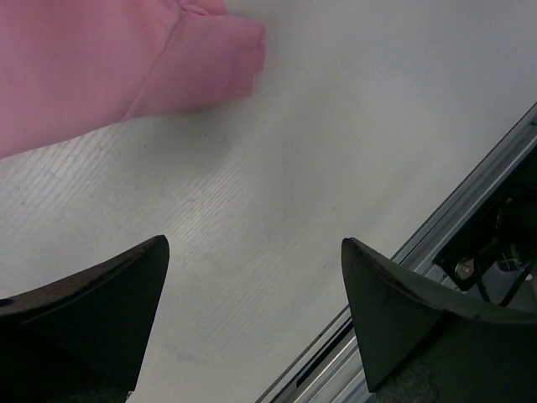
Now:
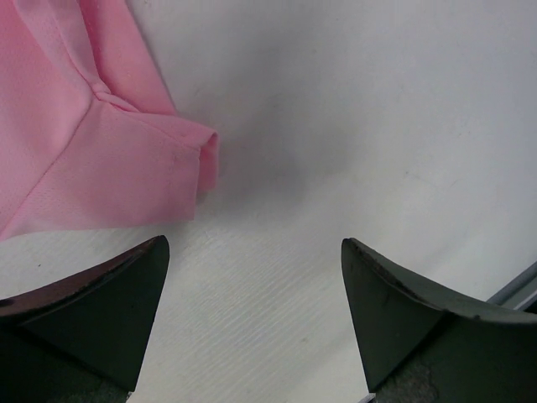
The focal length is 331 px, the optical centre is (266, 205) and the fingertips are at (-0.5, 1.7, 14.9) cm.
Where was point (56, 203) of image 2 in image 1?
[161, 89]
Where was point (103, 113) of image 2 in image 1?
[187, 20]
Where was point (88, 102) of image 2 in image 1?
[178, 14]
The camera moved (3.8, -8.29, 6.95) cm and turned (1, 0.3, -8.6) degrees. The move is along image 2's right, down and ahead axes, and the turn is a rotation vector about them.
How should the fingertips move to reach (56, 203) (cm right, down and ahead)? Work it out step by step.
Same point in image 1: (161, 89)
Lens distortion: small
Without the rotation = (161, 89) rotated by (-1, -0.3, 8.6) degrees = (178, 81)
Shift in x = 178 - 56 = 122 px
Pixels from centre = 178 - 266 = -88 px
Depth = (focal length * move right - pixels from centre * move ahead) / shift = (331 * 3.8 - (-88) * 6.95) / 122 = (1257.8 - (-611.6)) / 122 = 1869.4 / 122 = 15.3 cm
Right of the camera = (x - centre x) * depth / focal length = (56 - 266) * 15.3 / 331 = -9.7 cm
Down from the camera = (y - centre y) * depth / focal length = (203 - 205) * 15.3 / 331 = -0.1 cm
Offset = (right, down, depth) - fingertips = (-9.7, -0.1, 15.3) - (-0.5, 1.7, 14.9) = (-9.2, -1.8, 0.4) cm
Between the fingers? no
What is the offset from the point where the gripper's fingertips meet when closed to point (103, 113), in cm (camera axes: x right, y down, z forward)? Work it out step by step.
Same point in image 1: (187, 20)
Lens distortion: small
Without the rotation = (187, 20) rotated by (-1, -0.3, 8.6) degrees = (214, 18)
Shift in x = 214 - 103 = 111 px
Pixels from centre = 214 - 266 = -52 px
Depth = (focal length * move right - pixels from centre * move ahead) / shift = (331 * 3.8 - (-52) * 6.95) / 111 = (1257.8 - (-361.4)) / 111 = 1619.2 / 111 = 14.6 cm
Right of the camera = (x - centre x) * depth / focal length = (103 - 266) * 14.6 / 331 = -7.2 cm
Down from the camera = (y - centre y) * depth / focal length = (113 - 205) * 14.6 / 331 = -4.1 cm
Offset = (right, down, depth) - fingertips = (-7.2, -4.1, 14.6) - (-0.5, 1.7, 14.9) = (-6.7, -5.8, -0.3) cm
Between the fingers? no
